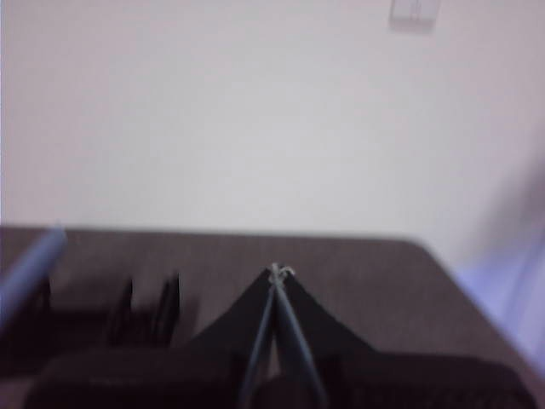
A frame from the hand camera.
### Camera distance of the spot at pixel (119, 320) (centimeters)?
52.4 centimeters

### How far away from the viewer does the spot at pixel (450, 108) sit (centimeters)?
77.2 centimeters

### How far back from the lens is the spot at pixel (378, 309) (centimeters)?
63.8 centimeters

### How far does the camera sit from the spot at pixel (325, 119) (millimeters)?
774 millimeters

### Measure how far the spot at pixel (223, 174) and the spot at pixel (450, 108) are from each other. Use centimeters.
47.8 centimeters

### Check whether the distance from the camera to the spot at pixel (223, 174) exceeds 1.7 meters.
nope

